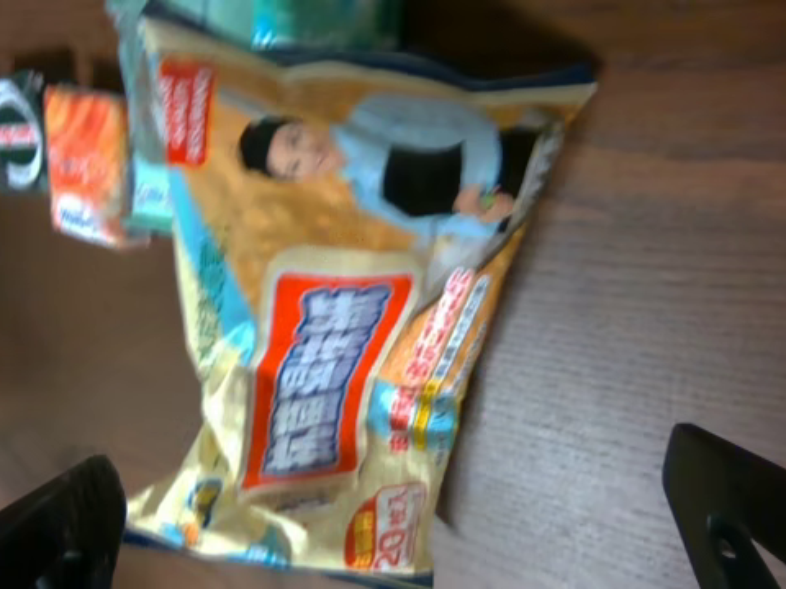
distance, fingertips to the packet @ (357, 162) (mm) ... 85
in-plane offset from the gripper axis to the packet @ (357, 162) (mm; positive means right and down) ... -5, -43
